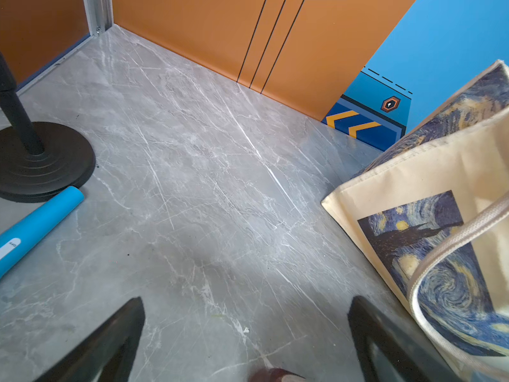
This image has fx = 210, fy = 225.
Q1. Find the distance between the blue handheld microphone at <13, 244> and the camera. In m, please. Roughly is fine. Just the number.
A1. 0.21

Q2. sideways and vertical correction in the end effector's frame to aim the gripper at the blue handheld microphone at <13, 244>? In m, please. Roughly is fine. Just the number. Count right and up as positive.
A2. [-0.23, -0.06]

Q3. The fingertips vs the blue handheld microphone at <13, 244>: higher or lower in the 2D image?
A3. lower

